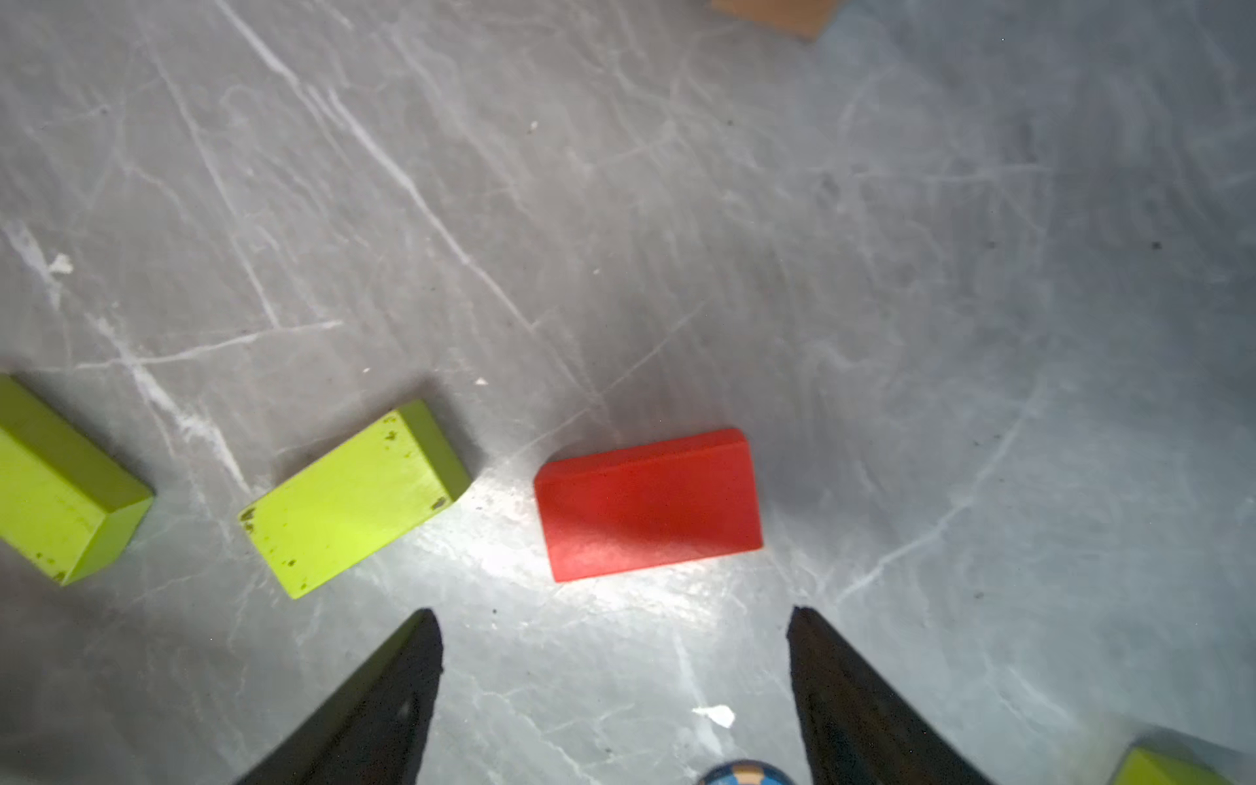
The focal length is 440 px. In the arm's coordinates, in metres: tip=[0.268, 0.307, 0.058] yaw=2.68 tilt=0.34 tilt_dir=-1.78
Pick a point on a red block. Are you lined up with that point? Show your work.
Red block: pixel (651, 505)
Where the gripper would land: (618, 557)
Error right in the picture ≈ 0.009 m
Error up in the picture ≈ 0.015 m
Picture right, in the arm's axes = (cos(yaw), sin(yaw)) = (cos(2.68), sin(2.68)) = (-0.895, 0.445)
Picture up, in the arm's axes = (-sin(yaw), cos(yaw)) = (-0.445, -0.895)
Move = error right · picture right + error up · picture up = 0.009 · (-0.895, 0.445) + 0.015 · (-0.445, -0.895) = (-0.015, -0.009) m
Goal = tip + move = (0.268, 0.307) + (-0.015, -0.009) = (0.253, 0.298) m
Length of the move = √((-0.015)² + (-0.009)²) = 0.017 m
Lined up (within 0.02 m)? 0.017 < 0.02, so yes
